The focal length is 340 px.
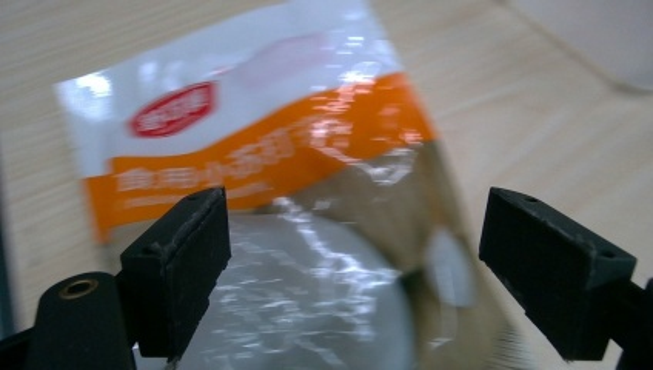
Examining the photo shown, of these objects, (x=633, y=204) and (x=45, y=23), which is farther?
(x=45, y=23)

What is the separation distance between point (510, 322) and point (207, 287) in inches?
4.79

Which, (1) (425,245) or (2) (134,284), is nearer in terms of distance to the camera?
(2) (134,284)

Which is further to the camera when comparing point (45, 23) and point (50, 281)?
point (45, 23)

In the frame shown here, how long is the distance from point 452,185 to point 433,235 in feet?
0.092

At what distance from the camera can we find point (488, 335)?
0.133m

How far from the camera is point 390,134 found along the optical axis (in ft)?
0.473

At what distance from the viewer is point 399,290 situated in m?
0.139

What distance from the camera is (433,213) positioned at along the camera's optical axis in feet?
0.496

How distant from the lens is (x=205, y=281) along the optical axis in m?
0.078

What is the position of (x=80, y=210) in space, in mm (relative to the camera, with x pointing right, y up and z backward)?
(-121, -12, -164)

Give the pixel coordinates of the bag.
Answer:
(308, 191)

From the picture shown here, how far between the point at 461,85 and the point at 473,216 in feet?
0.264

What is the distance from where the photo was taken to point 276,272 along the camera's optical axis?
136mm

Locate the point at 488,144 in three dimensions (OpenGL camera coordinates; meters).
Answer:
(0.084, 0.021, -0.173)

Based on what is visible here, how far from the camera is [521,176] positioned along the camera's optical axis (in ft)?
0.539

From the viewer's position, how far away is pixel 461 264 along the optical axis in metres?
0.146
